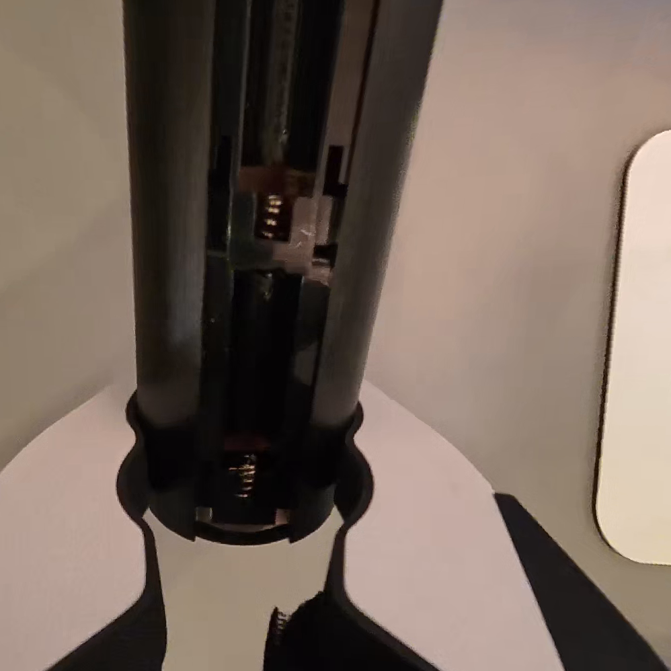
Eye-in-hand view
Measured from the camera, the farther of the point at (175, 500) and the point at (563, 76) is the point at (563, 76).
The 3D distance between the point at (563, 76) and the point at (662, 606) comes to 0.284 meters.
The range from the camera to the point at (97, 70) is 0.264 meters.
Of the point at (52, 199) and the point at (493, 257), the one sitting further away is the point at (493, 257).
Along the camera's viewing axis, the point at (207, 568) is 0.242 meters out.
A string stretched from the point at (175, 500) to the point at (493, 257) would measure 0.241 meters.
